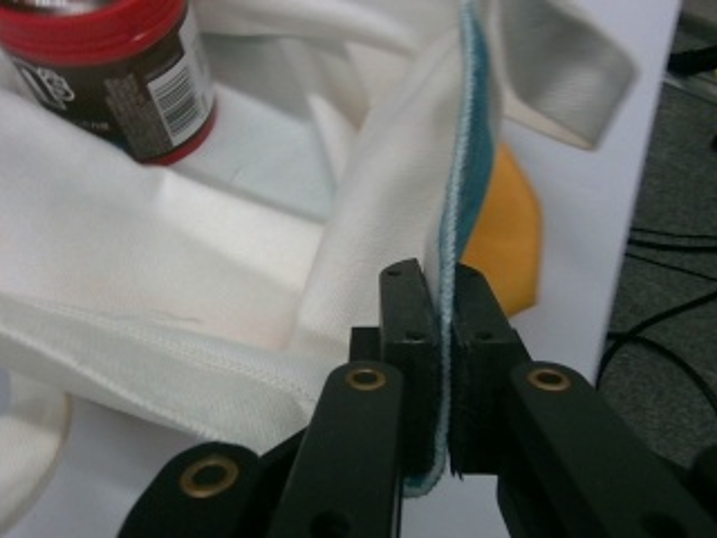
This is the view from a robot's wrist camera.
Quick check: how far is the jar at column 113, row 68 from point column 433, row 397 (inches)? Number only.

5.8

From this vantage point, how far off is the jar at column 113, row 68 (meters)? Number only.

0.158

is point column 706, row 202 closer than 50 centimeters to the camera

no

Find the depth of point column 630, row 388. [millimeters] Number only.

832

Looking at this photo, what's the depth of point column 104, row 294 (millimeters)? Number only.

174

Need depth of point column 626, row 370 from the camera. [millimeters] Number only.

844

